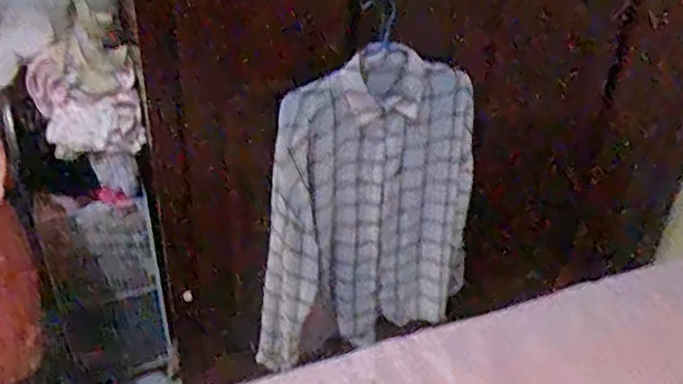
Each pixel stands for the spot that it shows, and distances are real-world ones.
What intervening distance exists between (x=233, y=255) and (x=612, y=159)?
2.849 feet

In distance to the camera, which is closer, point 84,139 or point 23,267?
point 23,267

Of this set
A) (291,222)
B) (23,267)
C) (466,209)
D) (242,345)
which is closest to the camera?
(23,267)

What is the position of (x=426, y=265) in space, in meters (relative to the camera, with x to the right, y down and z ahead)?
(0.186, 0.161, 1.476)

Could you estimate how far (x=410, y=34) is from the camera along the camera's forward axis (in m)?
1.181

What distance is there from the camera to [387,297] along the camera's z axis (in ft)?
4.862

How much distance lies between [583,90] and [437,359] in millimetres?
668

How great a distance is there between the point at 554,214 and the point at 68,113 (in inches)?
41.16

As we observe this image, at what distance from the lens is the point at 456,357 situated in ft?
3.626

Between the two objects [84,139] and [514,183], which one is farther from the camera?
[514,183]

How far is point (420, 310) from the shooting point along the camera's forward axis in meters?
1.522

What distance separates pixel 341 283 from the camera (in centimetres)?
141.8

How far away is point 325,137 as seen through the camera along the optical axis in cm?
120.5

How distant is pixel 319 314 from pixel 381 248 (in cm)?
19.8

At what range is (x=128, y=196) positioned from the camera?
1359mm

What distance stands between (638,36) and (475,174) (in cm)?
42.8

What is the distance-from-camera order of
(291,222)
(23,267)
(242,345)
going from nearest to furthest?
(23,267) < (291,222) < (242,345)

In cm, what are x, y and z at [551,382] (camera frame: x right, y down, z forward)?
(32.4, 29.4, 104.1)

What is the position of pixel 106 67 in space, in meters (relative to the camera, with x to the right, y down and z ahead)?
(-0.444, -0.235, 1.277)

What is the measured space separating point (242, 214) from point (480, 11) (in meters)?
0.664

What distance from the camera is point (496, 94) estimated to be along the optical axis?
1.365 m

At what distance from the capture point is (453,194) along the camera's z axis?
139.6 centimetres

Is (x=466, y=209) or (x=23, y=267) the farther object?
(x=466, y=209)
